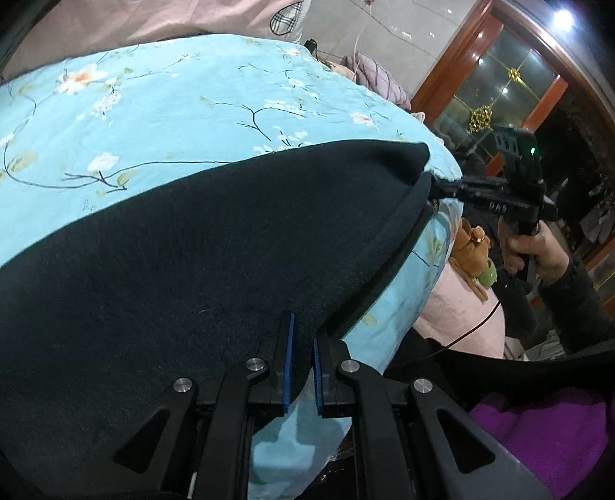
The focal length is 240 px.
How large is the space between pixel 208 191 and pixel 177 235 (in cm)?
3.5

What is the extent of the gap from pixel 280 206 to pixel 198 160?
8.8cm

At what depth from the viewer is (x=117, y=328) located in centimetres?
9.2

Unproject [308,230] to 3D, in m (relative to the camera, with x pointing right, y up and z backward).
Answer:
(0.004, 0.018, -0.151)

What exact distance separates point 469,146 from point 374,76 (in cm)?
98.7

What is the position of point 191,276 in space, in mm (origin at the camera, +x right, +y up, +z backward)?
(-59, -10, -116)

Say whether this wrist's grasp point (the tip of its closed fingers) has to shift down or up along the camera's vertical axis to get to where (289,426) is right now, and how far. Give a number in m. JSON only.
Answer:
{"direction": "down", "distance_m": 0.058}

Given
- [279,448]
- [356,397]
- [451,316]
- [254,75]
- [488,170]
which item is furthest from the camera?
[488,170]

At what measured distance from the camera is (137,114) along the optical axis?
18.4 cm

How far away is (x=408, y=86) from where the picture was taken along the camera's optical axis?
1328 mm

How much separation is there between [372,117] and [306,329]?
429mm

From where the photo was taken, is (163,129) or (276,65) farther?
(276,65)

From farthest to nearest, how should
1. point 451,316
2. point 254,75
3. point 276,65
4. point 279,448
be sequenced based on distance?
point 451,316 → point 276,65 → point 254,75 → point 279,448

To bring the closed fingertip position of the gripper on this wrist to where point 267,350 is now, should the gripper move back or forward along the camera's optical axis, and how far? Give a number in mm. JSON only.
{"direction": "back", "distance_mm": 47}

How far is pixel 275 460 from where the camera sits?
9.3 centimetres

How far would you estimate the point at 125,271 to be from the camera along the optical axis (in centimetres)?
10.4

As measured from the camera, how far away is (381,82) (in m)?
1.134

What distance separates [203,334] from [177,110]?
248mm

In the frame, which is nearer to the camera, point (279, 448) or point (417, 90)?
point (279, 448)

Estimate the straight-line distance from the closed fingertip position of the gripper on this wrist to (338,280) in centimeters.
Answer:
3.1

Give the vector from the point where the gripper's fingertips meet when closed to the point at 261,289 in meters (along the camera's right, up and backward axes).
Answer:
(-0.021, 0.018, 0.008)

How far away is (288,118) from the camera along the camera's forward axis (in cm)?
25.5

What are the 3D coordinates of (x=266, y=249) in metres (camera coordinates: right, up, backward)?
(-0.021, 0.005, -0.135)

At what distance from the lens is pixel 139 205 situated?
0.122 meters

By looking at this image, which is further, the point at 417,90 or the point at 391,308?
the point at 417,90

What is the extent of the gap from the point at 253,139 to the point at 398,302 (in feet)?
0.636

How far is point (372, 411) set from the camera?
5.3cm
